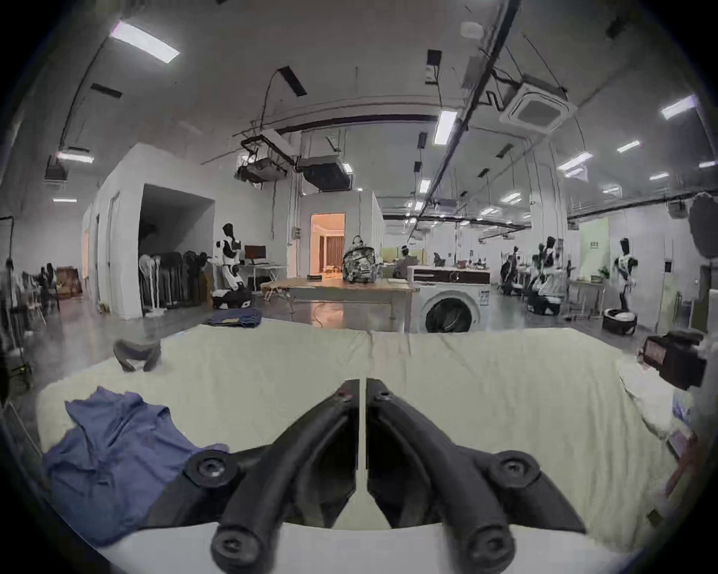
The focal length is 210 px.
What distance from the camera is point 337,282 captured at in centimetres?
149.4

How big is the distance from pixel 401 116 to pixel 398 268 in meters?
4.251

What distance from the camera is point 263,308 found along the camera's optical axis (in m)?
4.063

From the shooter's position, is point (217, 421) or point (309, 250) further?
point (309, 250)

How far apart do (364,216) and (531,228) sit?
5.438 meters

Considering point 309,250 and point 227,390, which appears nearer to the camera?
point 227,390

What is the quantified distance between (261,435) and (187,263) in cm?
492.3

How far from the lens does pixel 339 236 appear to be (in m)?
6.711

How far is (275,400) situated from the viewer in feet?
1.367

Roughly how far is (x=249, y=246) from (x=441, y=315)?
4.976 metres

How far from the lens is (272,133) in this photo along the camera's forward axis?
10.529ft

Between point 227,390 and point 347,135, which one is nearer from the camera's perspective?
point 227,390

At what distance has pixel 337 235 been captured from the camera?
6.729 metres

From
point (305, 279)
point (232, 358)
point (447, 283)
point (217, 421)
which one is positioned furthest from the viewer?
point (305, 279)

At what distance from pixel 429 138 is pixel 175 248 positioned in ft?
27.760

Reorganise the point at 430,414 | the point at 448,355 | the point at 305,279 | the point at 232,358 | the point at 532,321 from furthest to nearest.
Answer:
the point at 532,321 → the point at 305,279 → the point at 448,355 → the point at 232,358 → the point at 430,414

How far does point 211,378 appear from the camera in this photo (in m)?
0.449

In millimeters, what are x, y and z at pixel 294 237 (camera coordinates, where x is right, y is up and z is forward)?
(-2008, 1547, 6254)

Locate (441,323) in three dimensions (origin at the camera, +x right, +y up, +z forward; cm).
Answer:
(60.7, -26.1, 147.8)

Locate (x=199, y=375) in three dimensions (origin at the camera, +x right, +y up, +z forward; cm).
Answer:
(-44.1, -24.2, 44.6)

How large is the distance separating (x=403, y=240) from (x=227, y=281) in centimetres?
635.5

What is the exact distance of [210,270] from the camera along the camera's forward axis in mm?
4082

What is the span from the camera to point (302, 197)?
253.63 inches
